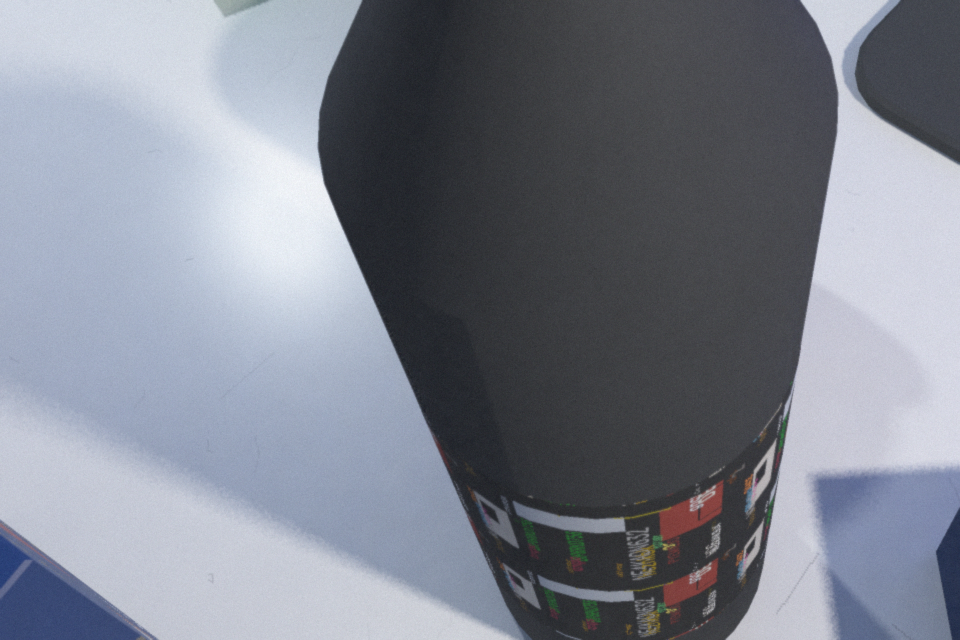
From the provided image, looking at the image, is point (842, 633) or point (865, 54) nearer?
point (842, 633)

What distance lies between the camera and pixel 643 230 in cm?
19.1

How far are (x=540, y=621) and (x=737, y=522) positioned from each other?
0.086 metres

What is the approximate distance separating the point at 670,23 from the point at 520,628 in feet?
0.905

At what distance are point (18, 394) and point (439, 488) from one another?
0.165m

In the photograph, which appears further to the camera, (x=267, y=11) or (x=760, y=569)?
(x=267, y=11)

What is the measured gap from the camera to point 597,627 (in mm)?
353

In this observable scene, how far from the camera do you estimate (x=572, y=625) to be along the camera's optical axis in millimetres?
358

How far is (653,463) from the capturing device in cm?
25.0

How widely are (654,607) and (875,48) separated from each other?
256 millimetres

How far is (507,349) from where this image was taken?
0.684 ft

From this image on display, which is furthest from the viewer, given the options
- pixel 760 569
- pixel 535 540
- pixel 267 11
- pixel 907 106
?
pixel 267 11

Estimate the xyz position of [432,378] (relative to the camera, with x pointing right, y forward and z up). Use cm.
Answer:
(-0.9, 24.0, -1.1)

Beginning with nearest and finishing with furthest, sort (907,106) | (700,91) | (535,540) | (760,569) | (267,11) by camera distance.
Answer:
1. (700,91)
2. (535,540)
3. (760,569)
4. (907,106)
5. (267,11)

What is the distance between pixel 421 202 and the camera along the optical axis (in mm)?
197

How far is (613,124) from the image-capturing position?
0.181 meters

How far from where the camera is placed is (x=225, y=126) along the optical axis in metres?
0.528

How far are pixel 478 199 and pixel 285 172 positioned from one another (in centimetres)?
33.4

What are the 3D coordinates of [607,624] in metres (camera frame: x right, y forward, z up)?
(0.034, 0.348, -0.081)

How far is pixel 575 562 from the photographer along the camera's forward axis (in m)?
0.303

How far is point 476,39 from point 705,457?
0.113m

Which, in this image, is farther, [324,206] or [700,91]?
[324,206]

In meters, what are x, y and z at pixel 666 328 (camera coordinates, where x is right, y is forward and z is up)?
(0.029, 0.203, -0.001)
